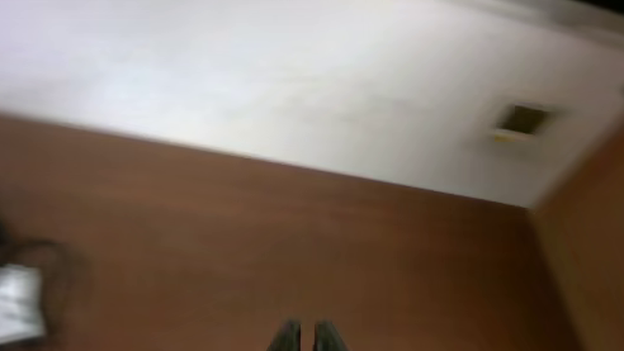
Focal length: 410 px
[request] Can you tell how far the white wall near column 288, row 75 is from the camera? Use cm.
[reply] 65.9 cm
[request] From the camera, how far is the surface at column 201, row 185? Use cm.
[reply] 71.8 cm
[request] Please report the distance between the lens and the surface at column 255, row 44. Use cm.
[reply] 62.0 cm
